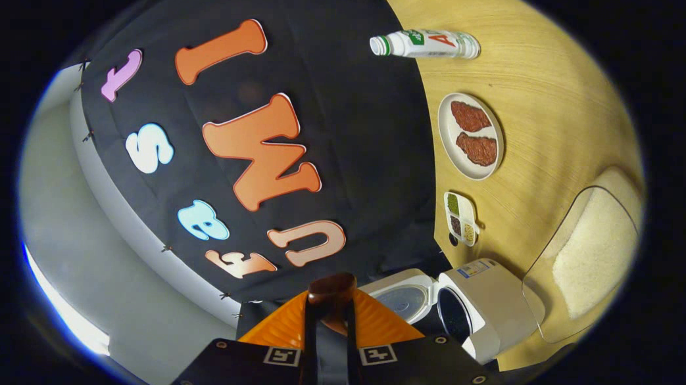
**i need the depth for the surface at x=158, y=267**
108.8 cm

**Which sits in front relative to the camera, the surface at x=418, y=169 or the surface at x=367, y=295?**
The surface at x=367, y=295

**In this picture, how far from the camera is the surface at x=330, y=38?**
44.5 cm

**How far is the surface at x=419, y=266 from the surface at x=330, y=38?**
124.4 cm

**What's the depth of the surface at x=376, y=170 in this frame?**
73.5 cm

